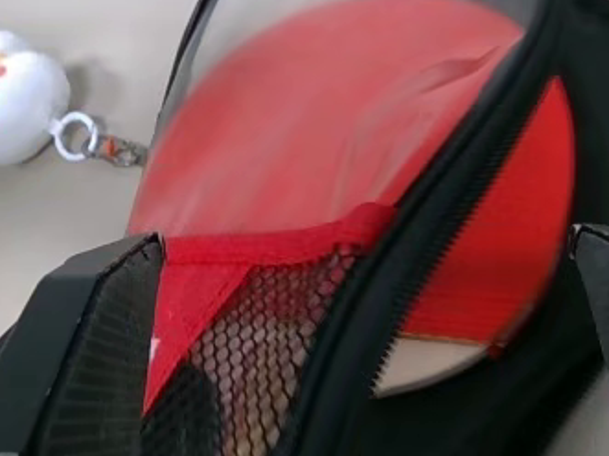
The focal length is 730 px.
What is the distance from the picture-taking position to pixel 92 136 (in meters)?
0.318

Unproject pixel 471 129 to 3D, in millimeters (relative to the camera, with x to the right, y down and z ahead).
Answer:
(33, -20, 144)

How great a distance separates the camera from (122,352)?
3.20 inches

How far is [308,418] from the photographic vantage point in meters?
0.121

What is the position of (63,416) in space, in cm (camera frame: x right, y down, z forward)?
(-2.1, 1.7, 6.5)

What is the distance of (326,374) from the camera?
0.409ft

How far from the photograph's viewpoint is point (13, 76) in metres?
0.310

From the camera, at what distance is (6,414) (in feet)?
0.207

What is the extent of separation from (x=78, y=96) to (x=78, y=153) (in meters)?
0.052

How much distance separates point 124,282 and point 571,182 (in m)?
0.161

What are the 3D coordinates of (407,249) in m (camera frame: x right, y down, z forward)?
(0.019, 0.004, 0.136)

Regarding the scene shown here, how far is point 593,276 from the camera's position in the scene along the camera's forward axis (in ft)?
0.329

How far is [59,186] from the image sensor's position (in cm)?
32.0

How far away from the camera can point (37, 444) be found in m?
0.061
